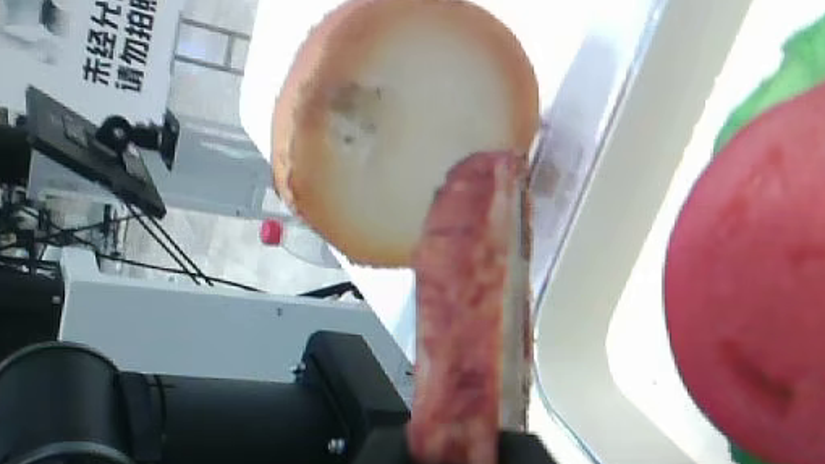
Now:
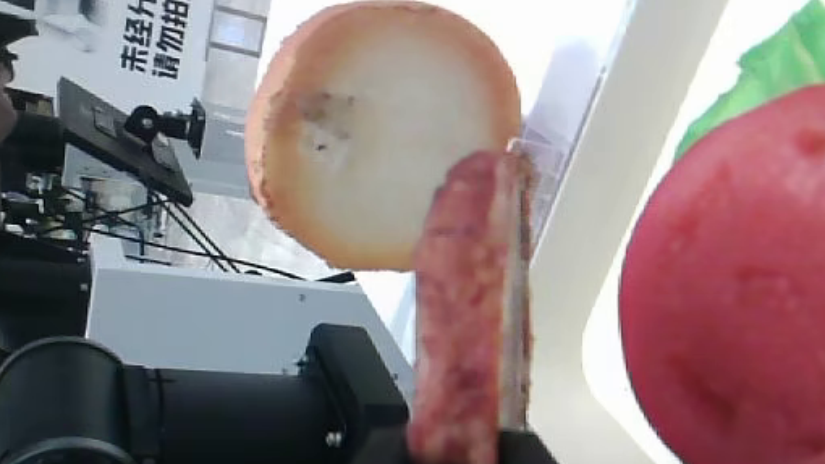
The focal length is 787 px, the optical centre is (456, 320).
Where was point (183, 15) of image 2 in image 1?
[148, 27]
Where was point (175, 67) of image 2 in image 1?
[139, 79]
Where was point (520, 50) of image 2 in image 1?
[532, 51]
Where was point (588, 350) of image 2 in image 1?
[611, 343]
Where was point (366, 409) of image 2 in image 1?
[368, 415]
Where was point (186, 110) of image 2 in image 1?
[158, 121]
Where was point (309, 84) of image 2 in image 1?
[338, 75]
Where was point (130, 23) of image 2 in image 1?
[93, 34]
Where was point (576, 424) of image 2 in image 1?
[605, 416]
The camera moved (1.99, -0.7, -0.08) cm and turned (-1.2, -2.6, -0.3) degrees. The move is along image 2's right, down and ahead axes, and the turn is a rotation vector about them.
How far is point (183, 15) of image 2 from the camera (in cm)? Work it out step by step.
Match in image 1: (148, 27)
Lens distortion: small
With the camera's turn undone = (148, 27) rotated by (1.2, 2.6, 0.3) degrees = (188, 12)
Parallax in x = 188 - 183 = 5 px, too small to triangulate
Depth ~ 271.9 cm
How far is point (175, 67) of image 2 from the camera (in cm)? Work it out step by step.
Match in image 1: (139, 79)
Lens distortion: small
With the camera's turn undone = (139, 79) rotated by (1.2, 2.6, 0.3) degrees = (179, 64)
Parallax in x = 179 - 175 = 4 px, too small to triangulate
Depth ~ 276.9 cm
